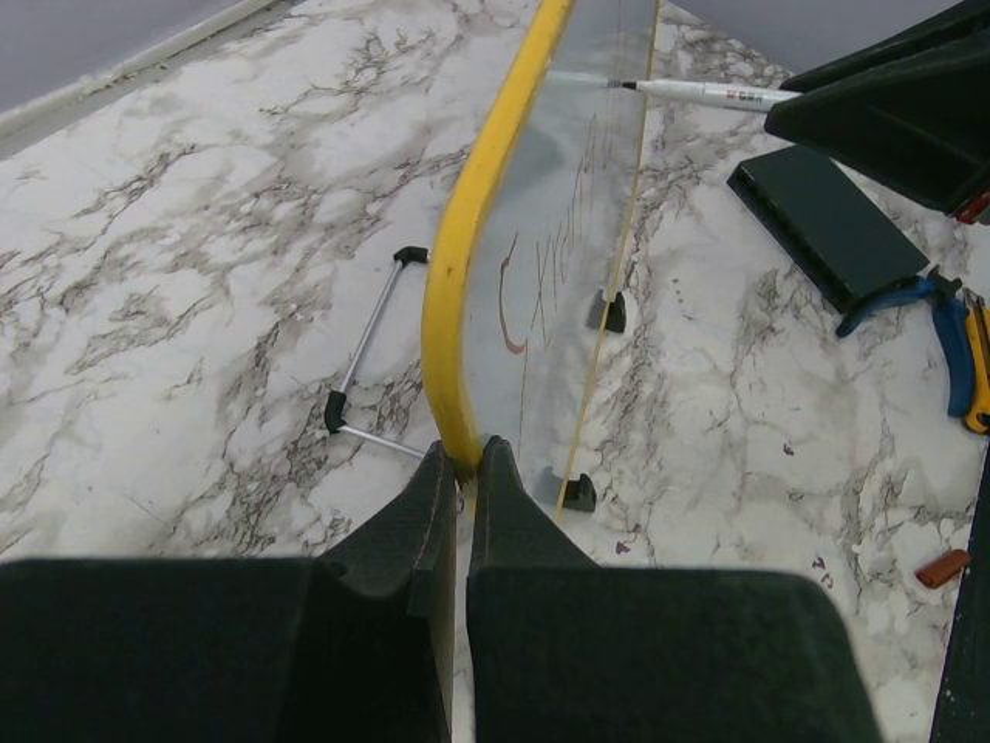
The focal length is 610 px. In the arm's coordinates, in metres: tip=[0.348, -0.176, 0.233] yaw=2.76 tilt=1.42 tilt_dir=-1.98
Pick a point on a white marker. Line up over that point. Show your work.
White marker: at (709, 93)
Spot straight below the gripper: (472, 455)
Offset right in the image ≈ 0.100 m
Offset up in the image ≈ 0.179 m
Image right, in the arm's axes = (cos(yaw), sin(yaw)) = (cos(2.76), sin(2.76)) = (-0.928, 0.372)
Image up, in the arm's axes = (-sin(yaw), cos(yaw)) = (-0.372, -0.928)
Move = offset right · image right + offset up · image up = 0.100 · (-0.928, 0.372) + 0.179 · (-0.372, -0.928) = (-0.159, -0.129) m
Target = tip + move = (0.348, -0.176) + (-0.159, -0.129) = (0.189, -0.305) m
Length of the move = √((-0.159)² + (-0.129)²) = 0.205 m
Lined up already (within 0.02 m)? 0.205 ≥ 0.02, so no
